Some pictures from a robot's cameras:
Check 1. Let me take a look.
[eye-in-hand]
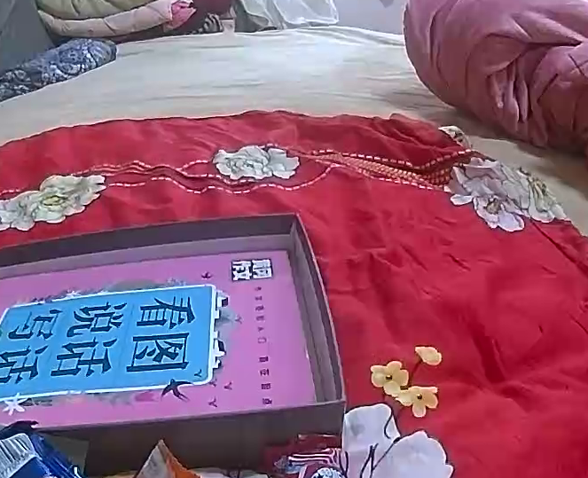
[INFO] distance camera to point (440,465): 24 cm.
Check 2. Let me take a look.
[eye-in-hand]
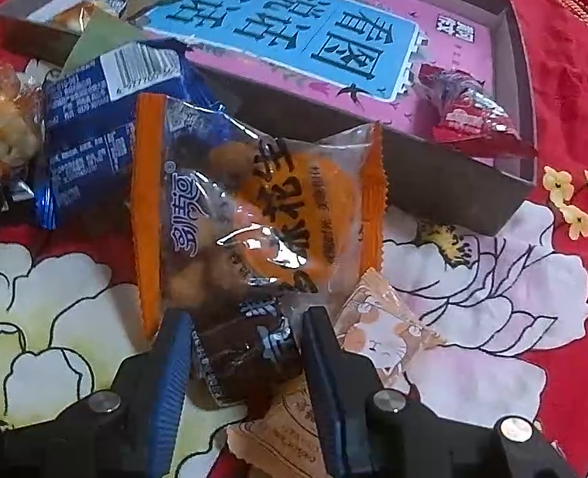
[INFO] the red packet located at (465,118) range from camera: 14 cm.
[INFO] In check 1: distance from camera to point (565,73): 63 cm.
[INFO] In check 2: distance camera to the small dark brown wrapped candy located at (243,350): 12 cm.
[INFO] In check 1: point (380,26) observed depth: 277 cm.
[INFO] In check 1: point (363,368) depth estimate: 31 cm.
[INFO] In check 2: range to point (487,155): 15 cm.
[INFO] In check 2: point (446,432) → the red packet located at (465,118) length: 11 cm.
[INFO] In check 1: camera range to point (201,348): 33 cm.
